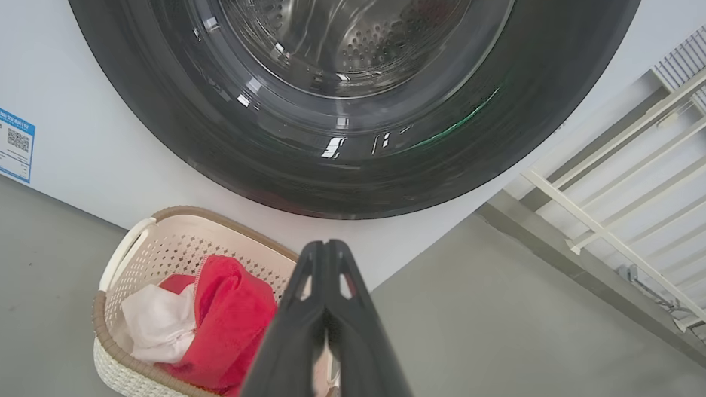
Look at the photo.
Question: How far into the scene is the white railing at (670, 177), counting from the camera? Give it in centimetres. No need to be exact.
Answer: 153 cm

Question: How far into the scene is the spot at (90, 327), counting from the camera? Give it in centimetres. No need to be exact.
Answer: 43 cm

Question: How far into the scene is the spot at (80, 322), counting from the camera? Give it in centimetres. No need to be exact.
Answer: 42 cm

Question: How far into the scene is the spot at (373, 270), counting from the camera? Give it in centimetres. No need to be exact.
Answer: 55 cm

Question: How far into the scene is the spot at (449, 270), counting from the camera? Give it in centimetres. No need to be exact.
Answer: 117 cm

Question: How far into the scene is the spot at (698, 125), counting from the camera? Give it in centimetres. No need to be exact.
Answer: 138 cm

